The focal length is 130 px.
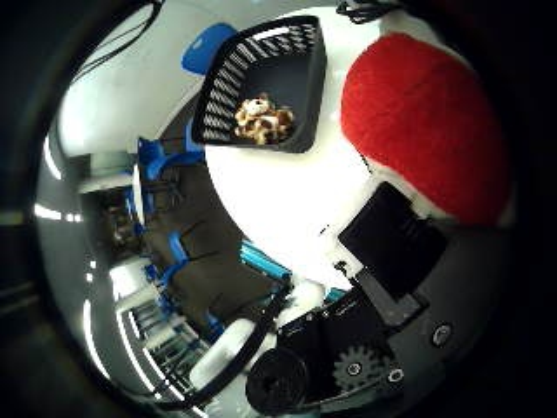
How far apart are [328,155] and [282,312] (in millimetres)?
386

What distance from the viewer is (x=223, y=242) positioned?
1764mm

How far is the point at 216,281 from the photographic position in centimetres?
203.4

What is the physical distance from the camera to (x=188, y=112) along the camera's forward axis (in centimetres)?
181.9

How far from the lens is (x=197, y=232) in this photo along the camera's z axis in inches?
80.04

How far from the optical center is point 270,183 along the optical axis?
0.347 m

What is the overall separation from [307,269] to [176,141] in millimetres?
3046

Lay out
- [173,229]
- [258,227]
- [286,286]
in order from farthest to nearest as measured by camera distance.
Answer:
1. [173,229]
2. [286,286]
3. [258,227]

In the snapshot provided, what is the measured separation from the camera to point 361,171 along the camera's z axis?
0.804 feet

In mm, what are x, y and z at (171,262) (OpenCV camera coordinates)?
(-3111, 1667, 3032)

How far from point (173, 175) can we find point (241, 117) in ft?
9.108

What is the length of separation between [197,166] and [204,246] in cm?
132.3

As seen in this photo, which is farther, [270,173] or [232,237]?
[232,237]

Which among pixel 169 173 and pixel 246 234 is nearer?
pixel 246 234

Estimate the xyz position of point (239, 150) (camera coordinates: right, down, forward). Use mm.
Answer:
(-113, -171, 377)

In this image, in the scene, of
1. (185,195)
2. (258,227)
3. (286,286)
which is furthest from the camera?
(185,195)

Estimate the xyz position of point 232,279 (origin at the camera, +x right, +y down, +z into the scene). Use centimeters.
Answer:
(-68.5, 115.4, 182.9)

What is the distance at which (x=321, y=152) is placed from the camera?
27.7 cm

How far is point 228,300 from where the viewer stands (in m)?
2.001

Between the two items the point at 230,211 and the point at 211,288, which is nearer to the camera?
the point at 230,211

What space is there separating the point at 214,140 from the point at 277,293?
19.98 inches

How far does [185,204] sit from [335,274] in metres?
2.563

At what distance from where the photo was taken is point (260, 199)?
369mm
